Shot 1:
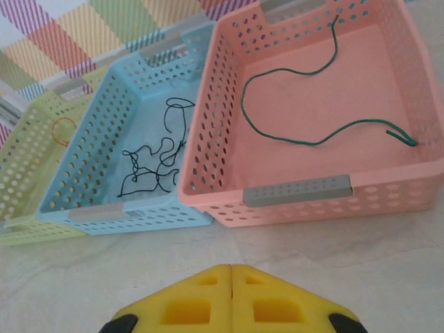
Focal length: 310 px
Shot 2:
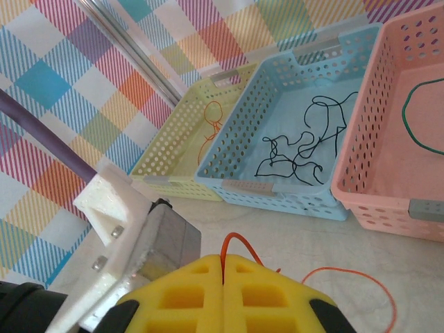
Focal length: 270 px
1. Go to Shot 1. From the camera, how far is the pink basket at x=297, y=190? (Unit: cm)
21.9cm
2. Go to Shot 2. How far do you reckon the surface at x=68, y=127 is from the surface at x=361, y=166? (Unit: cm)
68.8cm
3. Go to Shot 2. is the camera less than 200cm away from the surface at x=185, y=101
yes
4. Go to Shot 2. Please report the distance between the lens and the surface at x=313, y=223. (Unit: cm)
34.3cm
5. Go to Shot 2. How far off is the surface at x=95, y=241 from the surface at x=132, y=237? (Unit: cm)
61.4cm
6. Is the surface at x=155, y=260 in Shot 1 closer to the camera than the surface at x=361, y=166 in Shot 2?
no
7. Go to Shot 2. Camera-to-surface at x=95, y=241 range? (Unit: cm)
63.9cm
